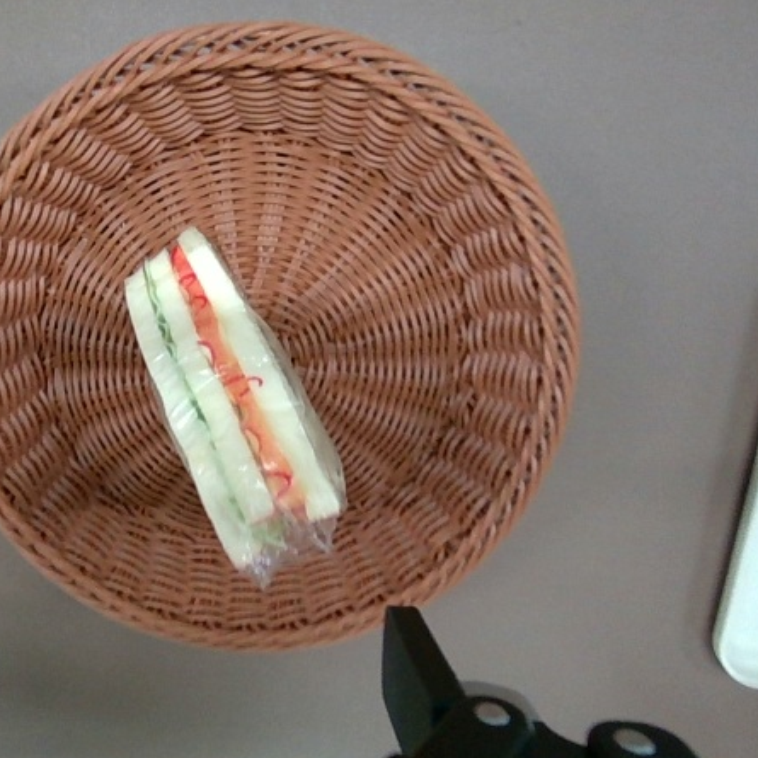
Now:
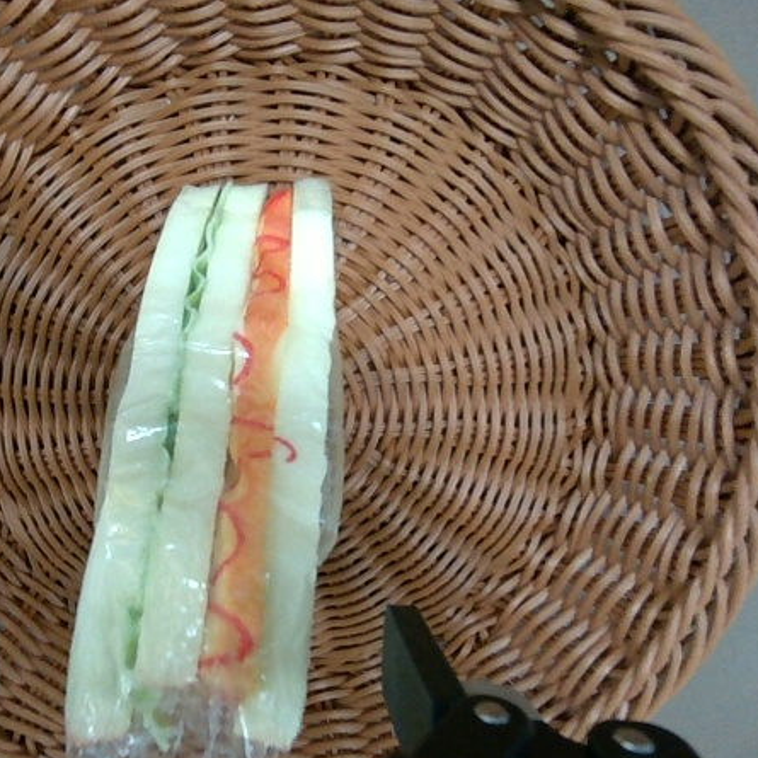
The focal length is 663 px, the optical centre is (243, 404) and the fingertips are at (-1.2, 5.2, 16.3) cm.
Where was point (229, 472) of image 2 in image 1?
[236, 411]
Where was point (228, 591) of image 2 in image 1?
[267, 463]
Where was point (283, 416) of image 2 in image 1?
[245, 366]
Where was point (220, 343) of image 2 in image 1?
[193, 351]
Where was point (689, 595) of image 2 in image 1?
[539, 404]
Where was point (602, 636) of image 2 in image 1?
[500, 447]
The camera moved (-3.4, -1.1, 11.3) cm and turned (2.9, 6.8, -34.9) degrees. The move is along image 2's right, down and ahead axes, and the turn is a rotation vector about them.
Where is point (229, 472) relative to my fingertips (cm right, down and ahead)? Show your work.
Same point in image 1: (236, 411)
Lens distortion: small
With the camera's turn undone = (236, 411) rotated by (-2.9, -6.8, 34.9) degrees = (149, 414)
Disparity in x = 149 - 229 = -80 px
Pixels from centre = 149 - 243 = -94 px
Depth = (focal length * move right - pixels from centre * move ahead) / disparity = (663 * (-3.4) - (-94) * 11.3) / (-80) = (-2254.2 - (-1062.2)) / (-80) = -1192 / (-80) = 14.9 cm
Right of the camera = (x - centre x) * depth / focal length = (229 - 243) * 14.9 / 663 = -0.3 cm
Down from the camera = (y - centre y) * depth / focal length = (472 - 404) * 14.9 / 663 = 1.5 cm
Offset = (right, down, depth) - fingertips = (-0.3, 1.5, 14.9) - (-1.2, 5.2, 16.3) = (0.9, -3.7, -1.4) cm
Between the fingers? no
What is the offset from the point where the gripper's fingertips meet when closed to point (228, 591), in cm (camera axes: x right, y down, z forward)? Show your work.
Same point in image 1: (267, 463)
Lens distortion: small
With the camera's turn undone = (267, 463) rotated by (-2.9, -6.8, 34.9) degrees = (144, 475)
Disparity in y = 475 - 591 = -116 px
Pixels from centre = 475 - 404 = 71 px
Depth = (focal length * move down - pixels from centre * move ahead) / disparity = (663 * (-1.1) - 71 * 11.3) / (-116) = (-729.3 - 802.3) / (-116) = -1531.6 / (-116) = 13.2 cm
Right of the camera = (x - centre x) * depth / focal length = (228 - 243) * 13.2 / 663 = -0.3 cm
Down from the camera = (y - centre y) * depth / focal length = (591 - 404) * 13.2 / 663 = 3.7 cm
Offset = (right, down, depth) - fingertips = (-0.3, 3.7, 13.2) - (-1.2, 5.2, 16.3) = (0.9, -1.5, -3.1) cm
Between the fingers? no
